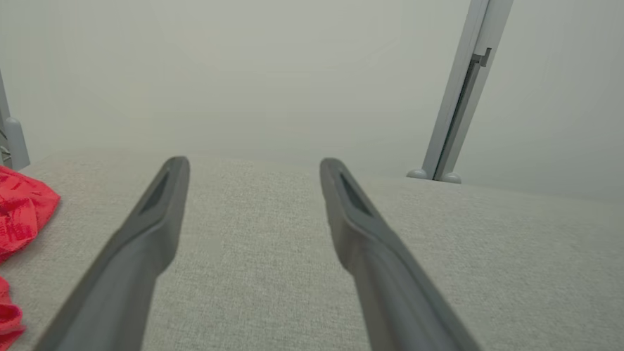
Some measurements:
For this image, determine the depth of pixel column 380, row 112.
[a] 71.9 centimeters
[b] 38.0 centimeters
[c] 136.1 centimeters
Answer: a
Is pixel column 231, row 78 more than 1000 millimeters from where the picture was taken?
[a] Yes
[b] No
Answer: b
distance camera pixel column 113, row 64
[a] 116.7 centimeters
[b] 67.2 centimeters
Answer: b
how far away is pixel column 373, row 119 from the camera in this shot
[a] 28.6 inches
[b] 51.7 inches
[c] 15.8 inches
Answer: a
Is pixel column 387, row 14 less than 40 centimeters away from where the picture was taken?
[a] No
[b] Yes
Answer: a
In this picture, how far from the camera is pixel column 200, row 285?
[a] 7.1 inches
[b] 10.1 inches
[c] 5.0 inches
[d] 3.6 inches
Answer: b
